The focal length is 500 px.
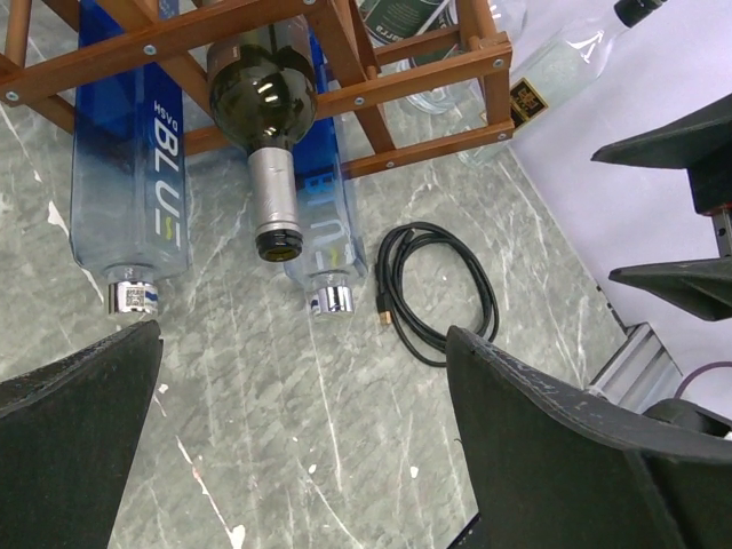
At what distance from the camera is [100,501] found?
0.345 ft

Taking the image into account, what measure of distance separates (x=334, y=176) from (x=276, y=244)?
5.64 inches

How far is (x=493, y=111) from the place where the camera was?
43.9 cm

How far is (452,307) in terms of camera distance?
0.572 meters

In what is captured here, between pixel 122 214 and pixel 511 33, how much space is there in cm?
47.8

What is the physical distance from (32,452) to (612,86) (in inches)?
30.01

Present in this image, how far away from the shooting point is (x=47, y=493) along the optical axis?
0.084 m

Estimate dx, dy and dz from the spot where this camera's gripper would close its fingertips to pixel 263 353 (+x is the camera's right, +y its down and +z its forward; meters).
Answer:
(-0.071, 0.052, 0.281)

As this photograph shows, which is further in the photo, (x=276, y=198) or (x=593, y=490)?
(x=276, y=198)

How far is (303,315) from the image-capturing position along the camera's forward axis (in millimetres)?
465

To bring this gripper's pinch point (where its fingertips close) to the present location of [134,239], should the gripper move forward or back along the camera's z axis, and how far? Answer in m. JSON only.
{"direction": "forward", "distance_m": 0.155}

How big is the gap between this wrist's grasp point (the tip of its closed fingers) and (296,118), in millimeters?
214

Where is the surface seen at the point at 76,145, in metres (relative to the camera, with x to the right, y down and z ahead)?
(-0.205, -0.091, 0.331)

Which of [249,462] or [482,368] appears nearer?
[482,368]

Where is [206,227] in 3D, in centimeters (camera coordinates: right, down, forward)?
(-14.7, -4.4, 44.3)

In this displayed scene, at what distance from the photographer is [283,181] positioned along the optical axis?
305 millimetres

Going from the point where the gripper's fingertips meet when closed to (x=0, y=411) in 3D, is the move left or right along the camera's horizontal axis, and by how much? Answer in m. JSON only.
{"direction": "left", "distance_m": 0.041}

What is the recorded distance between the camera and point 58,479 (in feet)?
0.288

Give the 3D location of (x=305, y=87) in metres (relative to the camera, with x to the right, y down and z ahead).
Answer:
(-0.041, -0.125, 0.327)

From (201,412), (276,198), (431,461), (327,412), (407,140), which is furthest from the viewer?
(407,140)

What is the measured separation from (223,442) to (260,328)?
0.101m

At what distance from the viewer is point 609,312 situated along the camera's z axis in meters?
0.733

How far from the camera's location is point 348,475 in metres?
0.432

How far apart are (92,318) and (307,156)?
218 mm

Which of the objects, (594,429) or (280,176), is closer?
(594,429)

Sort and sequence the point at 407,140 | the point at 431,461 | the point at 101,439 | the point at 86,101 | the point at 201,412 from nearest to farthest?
the point at 101,439, the point at 86,101, the point at 201,412, the point at 431,461, the point at 407,140

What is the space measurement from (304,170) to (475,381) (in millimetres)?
332
